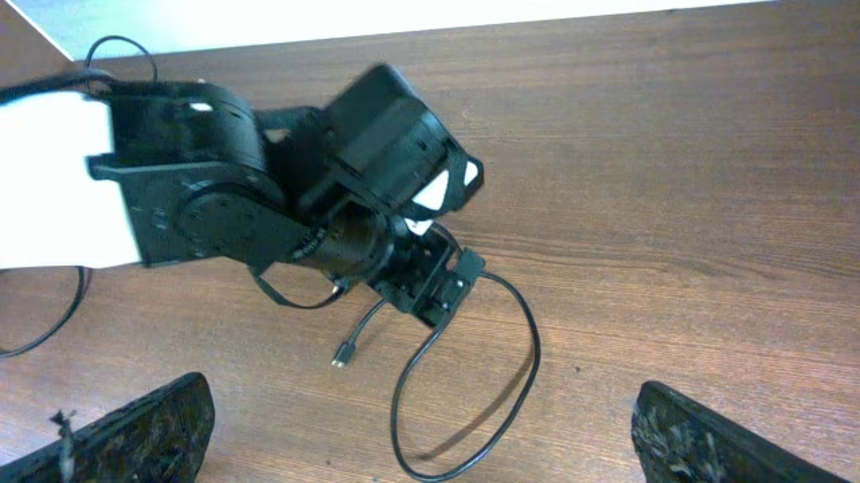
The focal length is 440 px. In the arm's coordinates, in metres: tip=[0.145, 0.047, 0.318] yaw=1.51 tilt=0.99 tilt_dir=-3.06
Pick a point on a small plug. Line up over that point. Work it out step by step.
Small plug: pixel (347, 348)
Where the gripper would land: (509, 476)
Error right in the picture ≈ -0.157 m
Error up in the picture ≈ 0.120 m
Picture right, in the arm's axes = (cos(yaw), sin(yaw)) = (cos(1.51), sin(1.51)) = (0.061, 0.998)
Picture up, in the arm's axes = (-sin(yaw), cos(yaw)) = (-0.998, 0.061)
Move = error right × picture right + error up × picture up = -0.157 × (0.061, 0.998) + 0.120 × (-0.998, 0.061) = (-0.129, -0.149) m
Target = tip + move = (0.145, 0.047) + (-0.129, -0.149) = (0.016, -0.102) m
Distance to move = √((-0.129)² + (-0.149)²) = 0.197 m
Lined up already (within 0.02 m)? 0.197 ≥ 0.02, so no
